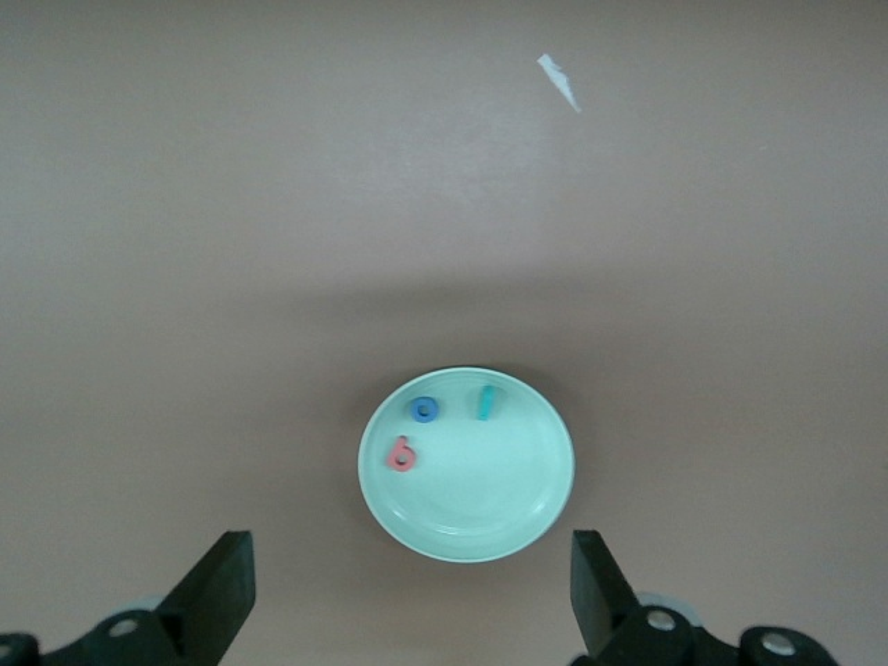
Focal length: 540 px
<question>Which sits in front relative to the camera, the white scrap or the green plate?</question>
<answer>Weighing the white scrap against the green plate for camera distance, the nearer is the white scrap.</answer>
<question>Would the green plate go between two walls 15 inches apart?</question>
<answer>Yes.</answer>
